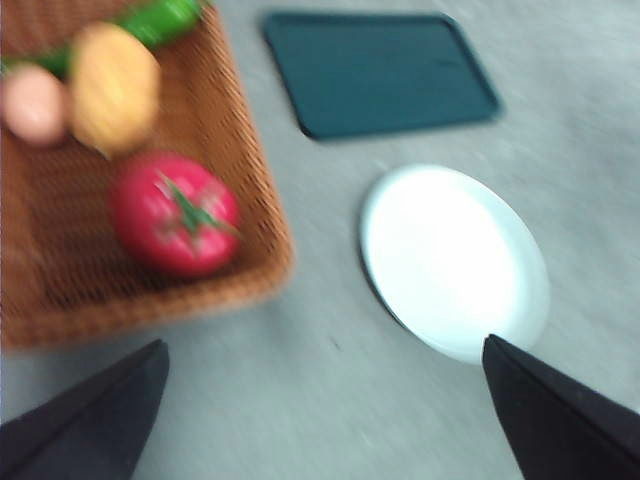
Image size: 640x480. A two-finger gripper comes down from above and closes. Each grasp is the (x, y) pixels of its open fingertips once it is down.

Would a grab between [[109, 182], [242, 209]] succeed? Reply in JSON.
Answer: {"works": true}

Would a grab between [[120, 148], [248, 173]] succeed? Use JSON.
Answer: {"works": false, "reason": "slips"}

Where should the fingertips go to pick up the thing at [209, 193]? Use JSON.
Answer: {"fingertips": [[103, 216], [242, 226]]}

